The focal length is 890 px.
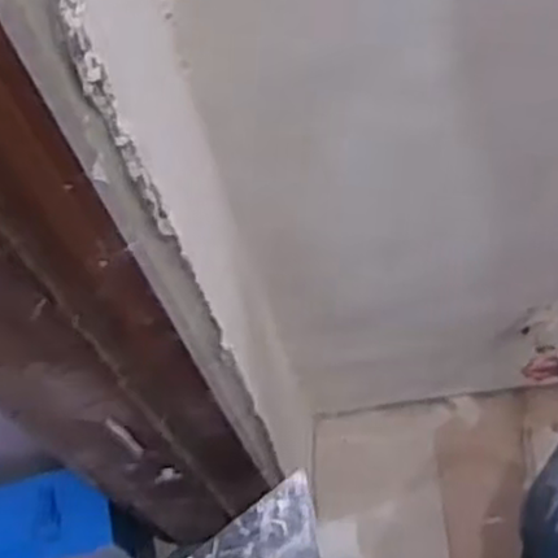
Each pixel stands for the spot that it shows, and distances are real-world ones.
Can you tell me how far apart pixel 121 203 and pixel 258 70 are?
15.7cm

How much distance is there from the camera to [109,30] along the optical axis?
1.401 ft

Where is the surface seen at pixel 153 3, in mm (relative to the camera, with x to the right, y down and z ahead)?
(-58, -130, 424)

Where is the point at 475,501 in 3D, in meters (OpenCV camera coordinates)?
(0.221, 0.249, 0.985)

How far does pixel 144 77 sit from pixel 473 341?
47.9 cm

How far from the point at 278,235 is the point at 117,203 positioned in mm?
285

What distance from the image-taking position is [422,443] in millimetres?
1049

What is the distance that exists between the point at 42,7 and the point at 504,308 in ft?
1.97

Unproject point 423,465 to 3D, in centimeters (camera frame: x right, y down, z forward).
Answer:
(17.0, 21.7, 103.3)

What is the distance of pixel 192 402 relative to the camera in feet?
1.94

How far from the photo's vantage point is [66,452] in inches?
24.42

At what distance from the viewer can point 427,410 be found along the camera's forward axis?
1048 mm

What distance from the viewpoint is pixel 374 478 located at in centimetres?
104.4

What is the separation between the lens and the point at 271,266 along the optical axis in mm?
678

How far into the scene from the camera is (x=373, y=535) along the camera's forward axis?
3.267ft

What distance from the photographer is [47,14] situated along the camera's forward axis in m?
0.27

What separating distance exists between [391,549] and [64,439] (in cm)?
50.5
